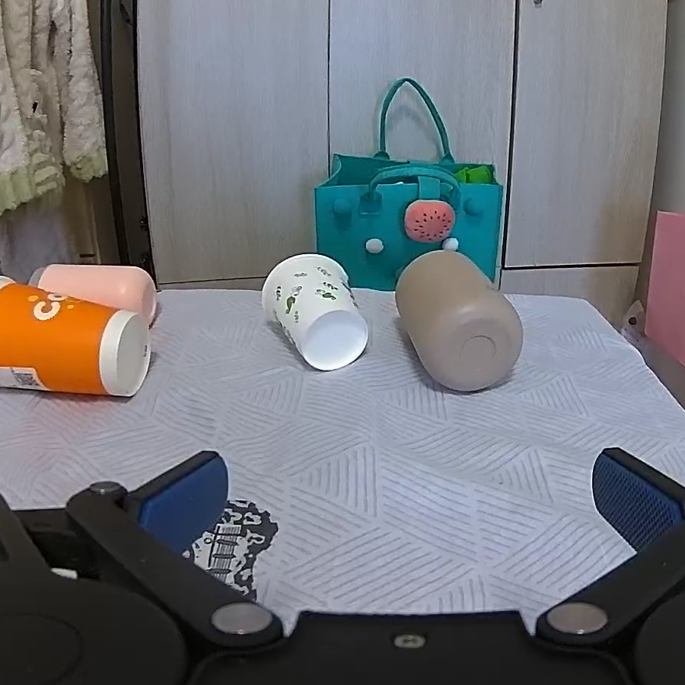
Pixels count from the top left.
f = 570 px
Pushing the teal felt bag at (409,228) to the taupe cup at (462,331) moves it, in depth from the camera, closer
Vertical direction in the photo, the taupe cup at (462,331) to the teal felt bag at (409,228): up.
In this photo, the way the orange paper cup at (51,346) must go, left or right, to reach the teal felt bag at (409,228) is right.
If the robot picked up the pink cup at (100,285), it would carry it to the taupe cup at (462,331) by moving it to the right in the frame.
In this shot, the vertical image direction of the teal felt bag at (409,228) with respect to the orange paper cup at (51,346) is up.
